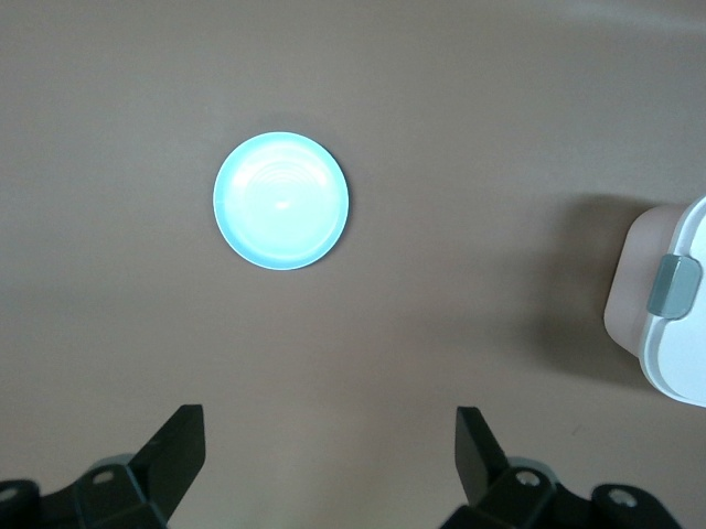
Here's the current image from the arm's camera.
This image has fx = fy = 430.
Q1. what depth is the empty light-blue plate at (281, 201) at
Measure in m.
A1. 0.59m

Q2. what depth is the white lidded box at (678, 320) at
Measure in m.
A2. 0.44m

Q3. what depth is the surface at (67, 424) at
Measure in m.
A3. 0.66m

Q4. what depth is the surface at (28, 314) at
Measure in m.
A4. 0.64m

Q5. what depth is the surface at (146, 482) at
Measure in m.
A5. 0.11m

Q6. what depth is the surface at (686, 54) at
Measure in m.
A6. 0.54m

